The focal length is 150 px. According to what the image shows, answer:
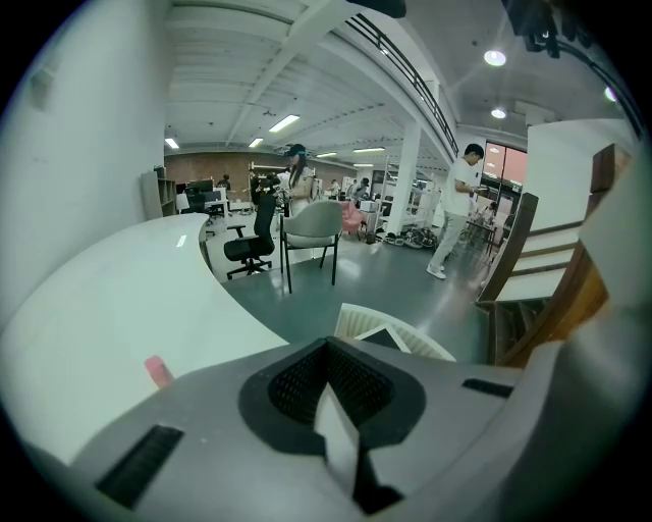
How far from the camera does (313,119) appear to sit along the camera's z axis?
9.902ft

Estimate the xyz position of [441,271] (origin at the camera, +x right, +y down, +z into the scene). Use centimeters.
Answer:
(177.9, 13.5, 202.7)

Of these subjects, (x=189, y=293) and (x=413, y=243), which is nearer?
(x=189, y=293)

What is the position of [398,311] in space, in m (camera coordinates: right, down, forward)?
(0.652, 0.431, 1.255)

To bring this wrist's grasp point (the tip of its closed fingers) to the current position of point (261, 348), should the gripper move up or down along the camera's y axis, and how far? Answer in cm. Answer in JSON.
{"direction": "down", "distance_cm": 2.2}

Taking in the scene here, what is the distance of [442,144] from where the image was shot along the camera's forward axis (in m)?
2.938

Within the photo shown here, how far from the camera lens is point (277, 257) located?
233.6 centimetres

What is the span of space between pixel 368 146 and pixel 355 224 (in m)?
3.105

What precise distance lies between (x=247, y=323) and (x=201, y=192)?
13.323 ft

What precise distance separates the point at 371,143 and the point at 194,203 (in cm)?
527.4

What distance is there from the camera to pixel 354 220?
3.649m

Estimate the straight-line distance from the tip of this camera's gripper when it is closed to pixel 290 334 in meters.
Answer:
0.965

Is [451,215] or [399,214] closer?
[451,215]

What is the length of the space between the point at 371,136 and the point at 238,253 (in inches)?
191.87

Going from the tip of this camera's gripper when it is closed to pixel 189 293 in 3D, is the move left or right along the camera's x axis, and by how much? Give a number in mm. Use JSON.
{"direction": "left", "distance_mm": 181}

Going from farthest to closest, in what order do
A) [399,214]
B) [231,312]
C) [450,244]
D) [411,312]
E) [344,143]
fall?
[344,143], [399,214], [450,244], [411,312], [231,312]

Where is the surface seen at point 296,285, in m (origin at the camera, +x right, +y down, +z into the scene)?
(-0.266, 0.219, 1.436)

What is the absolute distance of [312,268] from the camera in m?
1.763

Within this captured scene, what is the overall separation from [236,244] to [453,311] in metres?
2.429

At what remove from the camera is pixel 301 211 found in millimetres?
983

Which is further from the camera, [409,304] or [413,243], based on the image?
[413,243]

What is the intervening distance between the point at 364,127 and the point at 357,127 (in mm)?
192

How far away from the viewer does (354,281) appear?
160.4 cm

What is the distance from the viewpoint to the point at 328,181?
5.113 meters

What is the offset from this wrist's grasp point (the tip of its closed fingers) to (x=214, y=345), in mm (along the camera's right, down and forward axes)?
(-107, 20, 1)

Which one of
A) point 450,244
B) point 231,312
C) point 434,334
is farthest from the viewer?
point 450,244

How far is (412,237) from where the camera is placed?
2885 millimetres
